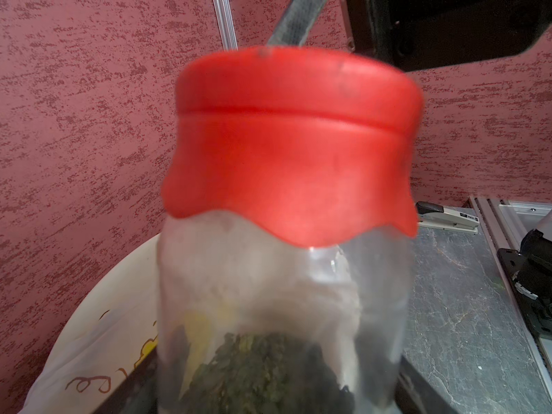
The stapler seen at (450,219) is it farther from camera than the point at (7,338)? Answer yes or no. yes
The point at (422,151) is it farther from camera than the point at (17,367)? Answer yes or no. yes
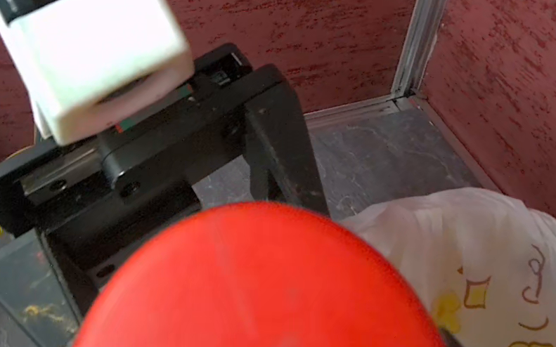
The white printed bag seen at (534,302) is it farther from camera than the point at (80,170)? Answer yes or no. yes
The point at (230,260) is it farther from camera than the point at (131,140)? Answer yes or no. no
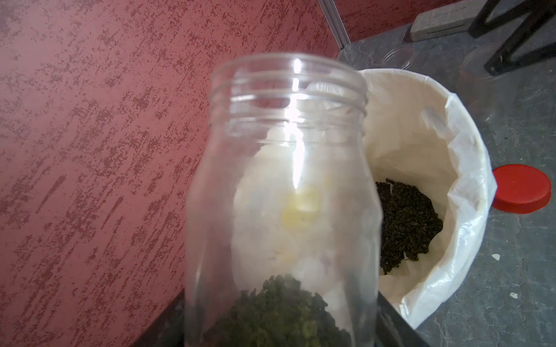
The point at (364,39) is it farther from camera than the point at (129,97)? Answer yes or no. yes
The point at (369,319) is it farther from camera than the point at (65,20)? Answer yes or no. no
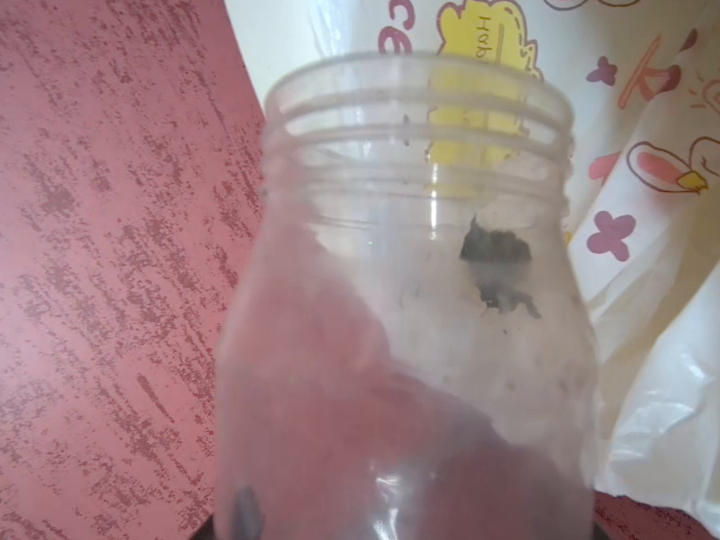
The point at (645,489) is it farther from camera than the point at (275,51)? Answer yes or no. no
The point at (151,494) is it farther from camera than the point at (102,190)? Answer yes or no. yes
